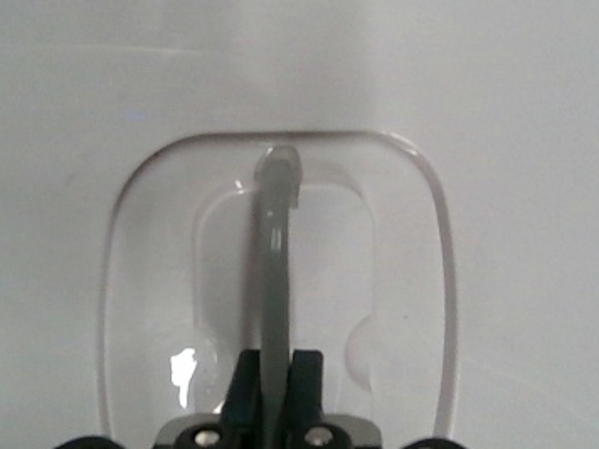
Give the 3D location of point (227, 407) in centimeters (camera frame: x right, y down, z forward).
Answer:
(-1.4, 3.7, 13.8)

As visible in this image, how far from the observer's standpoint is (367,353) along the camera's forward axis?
0.580ft

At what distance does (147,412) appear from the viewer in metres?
0.177

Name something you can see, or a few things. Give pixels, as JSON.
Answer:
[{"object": "clear handle", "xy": [273, 261]}]

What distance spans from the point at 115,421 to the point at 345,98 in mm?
103

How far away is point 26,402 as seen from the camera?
17.0cm

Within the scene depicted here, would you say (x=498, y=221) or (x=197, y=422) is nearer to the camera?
(x=197, y=422)

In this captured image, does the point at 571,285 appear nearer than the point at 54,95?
No

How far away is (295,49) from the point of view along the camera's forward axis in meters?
0.157

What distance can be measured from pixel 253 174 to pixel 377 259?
0.131 feet

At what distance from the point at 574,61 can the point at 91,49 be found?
0.123 metres

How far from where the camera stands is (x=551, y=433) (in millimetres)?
188

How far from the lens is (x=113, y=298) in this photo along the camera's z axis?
0.555 feet

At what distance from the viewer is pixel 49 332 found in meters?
0.169

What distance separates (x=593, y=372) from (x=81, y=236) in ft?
0.478

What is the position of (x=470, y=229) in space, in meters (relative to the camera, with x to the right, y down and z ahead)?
(0.046, 0.001, 0.175)

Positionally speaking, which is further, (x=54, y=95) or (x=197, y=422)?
(x=54, y=95)

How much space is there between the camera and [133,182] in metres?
0.163
